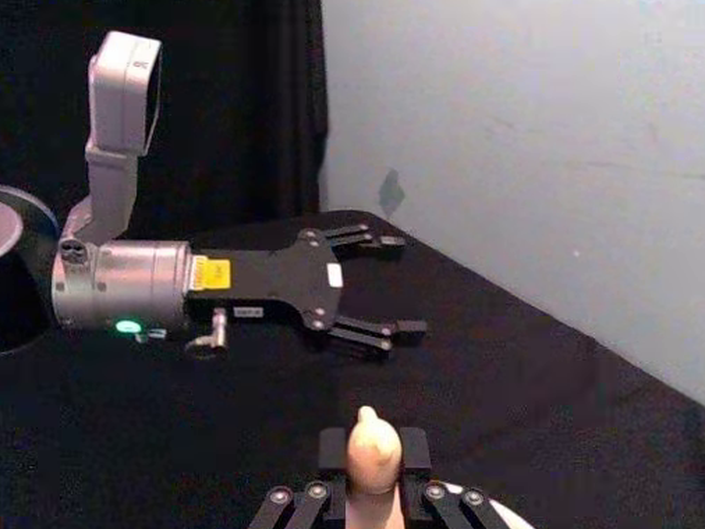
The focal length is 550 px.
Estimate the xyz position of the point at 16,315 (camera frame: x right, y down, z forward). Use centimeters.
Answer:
(-19.5, 2.9, 31.3)

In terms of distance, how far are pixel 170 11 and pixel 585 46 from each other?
2.022ft

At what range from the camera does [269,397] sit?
44.7 cm

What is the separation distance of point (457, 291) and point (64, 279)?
42.4cm

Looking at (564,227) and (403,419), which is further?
(564,227)

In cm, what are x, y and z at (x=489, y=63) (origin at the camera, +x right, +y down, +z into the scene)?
(14.7, -21.6, 59.0)

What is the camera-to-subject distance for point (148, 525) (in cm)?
32.1

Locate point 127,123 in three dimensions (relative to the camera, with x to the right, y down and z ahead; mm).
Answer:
(-99, -62, 239)

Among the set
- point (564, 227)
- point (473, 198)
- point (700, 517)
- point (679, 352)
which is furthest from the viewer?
point (473, 198)

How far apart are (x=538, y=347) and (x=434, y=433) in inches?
6.51

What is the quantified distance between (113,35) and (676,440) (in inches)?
17.62

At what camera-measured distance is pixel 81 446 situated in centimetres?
37.9

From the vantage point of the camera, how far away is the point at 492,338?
53.4 cm

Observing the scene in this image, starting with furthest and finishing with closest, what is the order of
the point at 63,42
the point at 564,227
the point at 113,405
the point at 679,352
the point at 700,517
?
the point at 63,42, the point at 564,227, the point at 679,352, the point at 113,405, the point at 700,517

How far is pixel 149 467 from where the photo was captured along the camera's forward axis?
36.7 centimetres

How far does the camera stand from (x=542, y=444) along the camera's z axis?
0.401 m

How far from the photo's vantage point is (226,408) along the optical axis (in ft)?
1.414

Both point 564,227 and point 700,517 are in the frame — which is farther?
point 564,227

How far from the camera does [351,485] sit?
148mm

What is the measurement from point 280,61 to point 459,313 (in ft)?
1.777

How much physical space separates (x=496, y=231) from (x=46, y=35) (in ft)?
2.212

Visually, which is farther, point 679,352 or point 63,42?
point 63,42

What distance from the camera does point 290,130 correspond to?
934 mm
